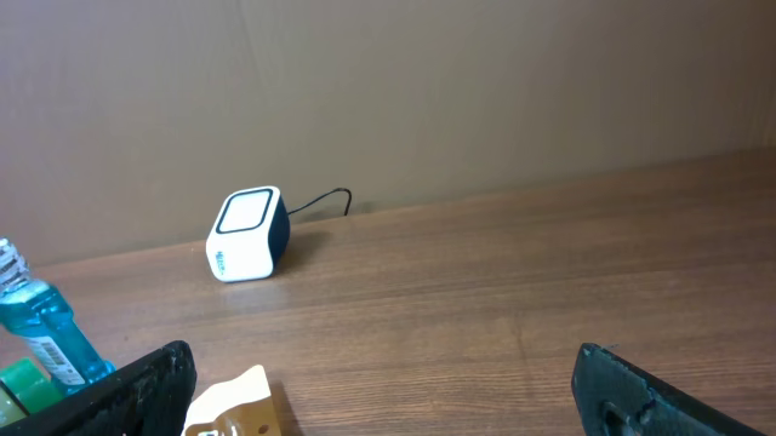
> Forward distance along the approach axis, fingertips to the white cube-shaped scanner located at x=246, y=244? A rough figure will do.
37 centimetres
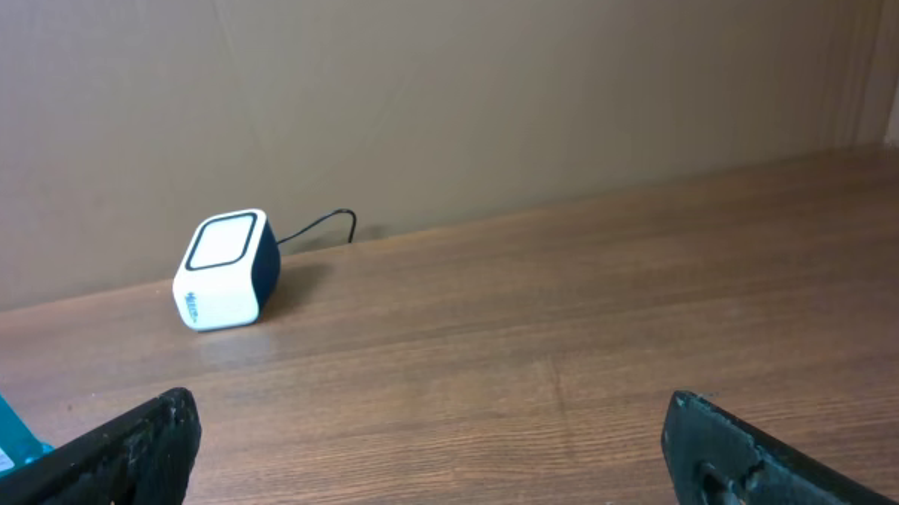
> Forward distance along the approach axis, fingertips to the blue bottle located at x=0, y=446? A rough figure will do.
16 centimetres
